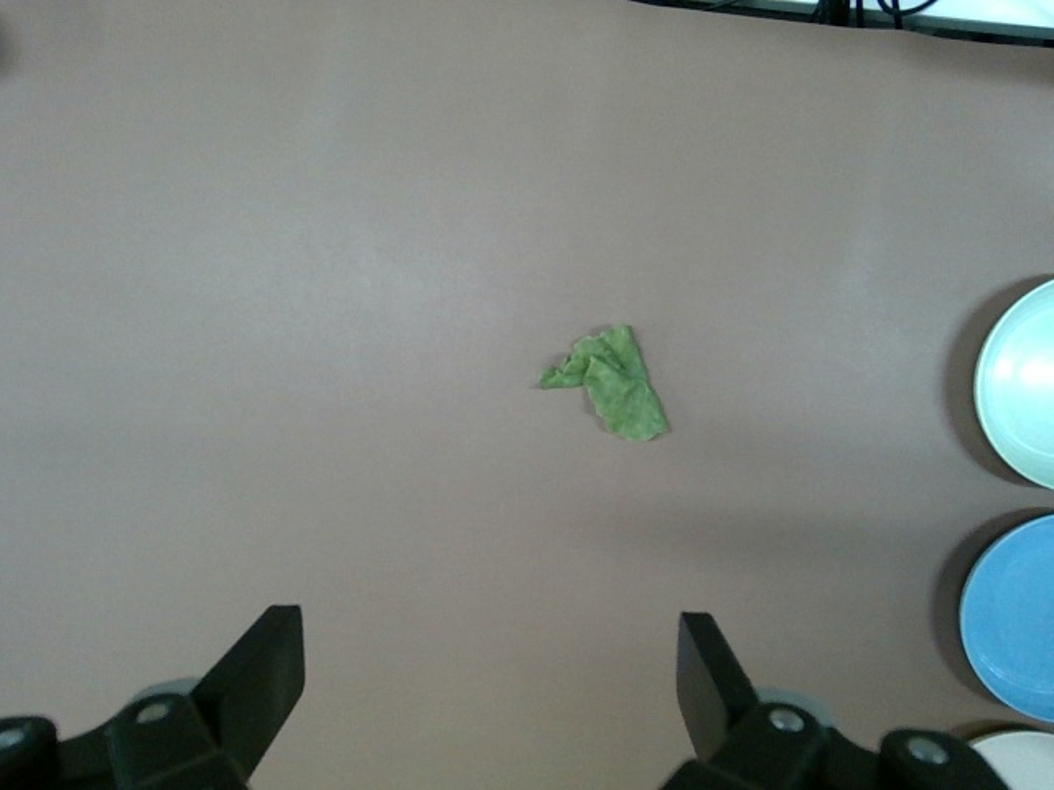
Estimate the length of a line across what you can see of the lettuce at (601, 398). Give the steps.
Physical size ≈ 9.6 cm
Endpoints: (579, 340), (616, 435)
Size in the image = √((616 − 579)² + (435 − 340)²) = 102 px
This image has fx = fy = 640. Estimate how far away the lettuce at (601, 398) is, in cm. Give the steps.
Depth = focal length × physical size / size in the image = 640 × 9.6 / 102 = 60.2 cm
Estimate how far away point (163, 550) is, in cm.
63.6
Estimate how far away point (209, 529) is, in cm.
63.2
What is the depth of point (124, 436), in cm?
63.0
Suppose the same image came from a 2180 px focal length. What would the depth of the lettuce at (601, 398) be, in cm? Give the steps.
Depth = focal length × physical size / size in the image = 2180 × 9.6 / 102 = 205.2 cm
